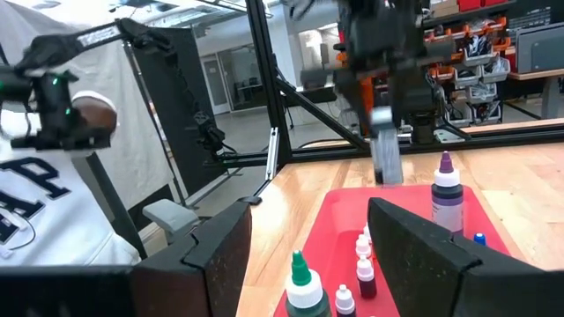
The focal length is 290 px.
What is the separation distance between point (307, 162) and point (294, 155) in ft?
0.133

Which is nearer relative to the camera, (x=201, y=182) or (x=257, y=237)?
(x=257, y=237)

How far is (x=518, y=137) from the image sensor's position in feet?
2.056

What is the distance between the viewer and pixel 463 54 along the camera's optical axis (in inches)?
57.86

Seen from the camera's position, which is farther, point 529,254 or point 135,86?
point 135,86

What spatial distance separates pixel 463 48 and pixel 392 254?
5.738ft

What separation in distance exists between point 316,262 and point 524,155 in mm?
516

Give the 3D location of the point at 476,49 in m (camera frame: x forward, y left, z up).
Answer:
(1.433, -0.979, 0.559)

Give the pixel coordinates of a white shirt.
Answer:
(44, 186)

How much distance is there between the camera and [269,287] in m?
0.357

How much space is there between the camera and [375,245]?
97mm

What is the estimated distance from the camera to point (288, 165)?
0.756m

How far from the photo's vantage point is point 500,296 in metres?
0.050

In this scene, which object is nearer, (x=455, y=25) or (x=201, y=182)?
(x=455, y=25)

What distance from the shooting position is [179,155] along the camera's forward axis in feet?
6.421

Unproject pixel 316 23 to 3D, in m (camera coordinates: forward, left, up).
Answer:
(3.434, -0.403, 1.651)

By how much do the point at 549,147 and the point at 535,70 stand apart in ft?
3.724

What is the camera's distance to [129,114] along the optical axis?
1643 mm
